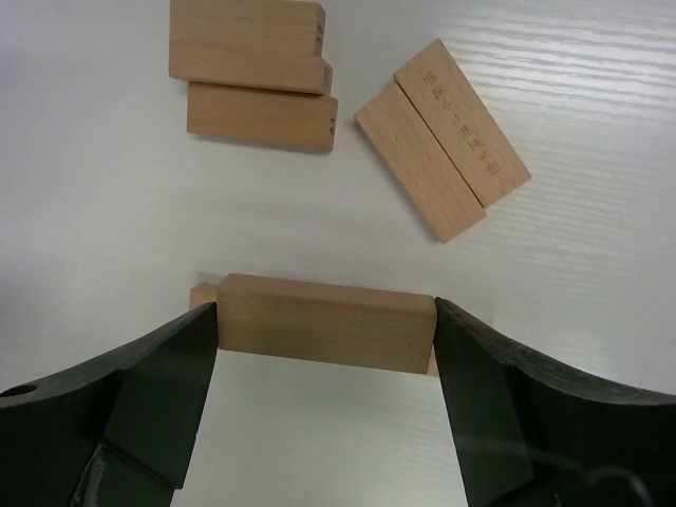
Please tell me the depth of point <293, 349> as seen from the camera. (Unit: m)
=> I'd say 0.146 m.
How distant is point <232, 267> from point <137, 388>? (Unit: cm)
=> Around 15.5 cm, point to point.
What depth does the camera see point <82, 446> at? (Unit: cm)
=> It's 7.0 cm away.
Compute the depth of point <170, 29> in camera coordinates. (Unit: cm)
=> It's about 20.3 cm away.
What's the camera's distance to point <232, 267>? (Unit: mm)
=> That's 241 mm.
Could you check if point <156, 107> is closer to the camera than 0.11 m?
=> Nope.
